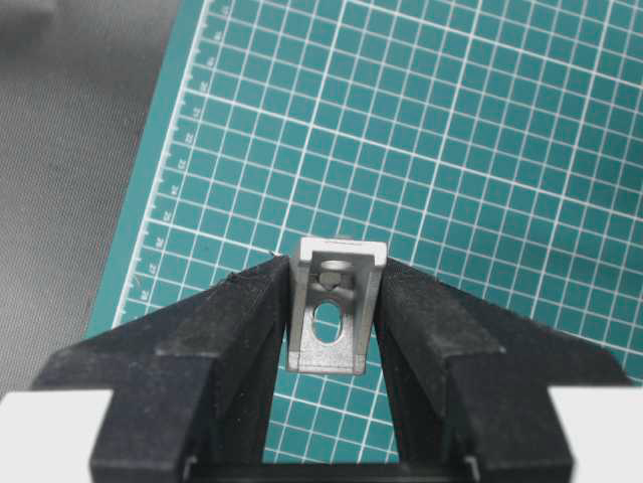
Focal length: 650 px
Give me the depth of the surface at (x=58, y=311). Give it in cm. 23.4 cm
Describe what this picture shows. A black gripper holds a small silver metal bracket with an oval hole above a green cutting mat that lies on a dark grey surface.
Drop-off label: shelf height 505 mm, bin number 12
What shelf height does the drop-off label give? The label gives a shelf height of 505 mm.
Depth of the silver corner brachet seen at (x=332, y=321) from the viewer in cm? 23.5 cm
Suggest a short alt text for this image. Gripper holding a small metal bracket over a green cutting mat.
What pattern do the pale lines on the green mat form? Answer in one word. Grid
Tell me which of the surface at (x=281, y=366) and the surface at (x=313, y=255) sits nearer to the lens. The surface at (x=313, y=255)
